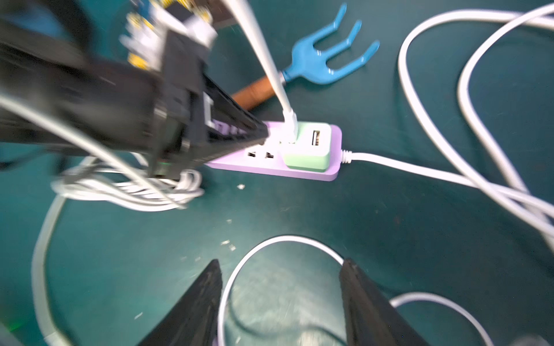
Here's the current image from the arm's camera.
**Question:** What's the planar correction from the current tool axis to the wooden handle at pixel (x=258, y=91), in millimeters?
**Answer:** 25 mm left and 53 mm up.

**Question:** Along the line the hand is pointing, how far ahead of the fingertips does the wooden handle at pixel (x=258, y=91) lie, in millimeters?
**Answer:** 188 mm.

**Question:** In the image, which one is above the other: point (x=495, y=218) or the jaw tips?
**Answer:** Point (x=495, y=218).

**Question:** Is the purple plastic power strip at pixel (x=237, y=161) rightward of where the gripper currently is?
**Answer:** No.

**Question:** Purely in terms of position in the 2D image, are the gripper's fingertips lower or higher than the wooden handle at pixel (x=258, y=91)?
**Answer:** Lower.

